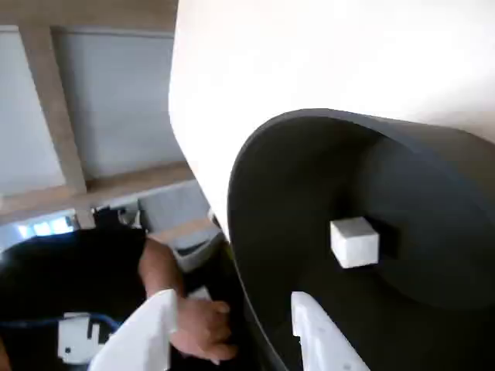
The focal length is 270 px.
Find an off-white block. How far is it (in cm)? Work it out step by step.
Location: (354, 239)
Opposite edges: (331, 245), (378, 239)
Apparent size = √((378 - 331)² + (245 - 239)²) = 47 px
True size ≈ 2.9 cm
Depth = focal length × true size / apparent size = 270 × 2.9 / 47 = 16.7 cm
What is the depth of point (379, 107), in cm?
15.9
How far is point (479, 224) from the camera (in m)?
0.135
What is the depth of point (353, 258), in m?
0.170
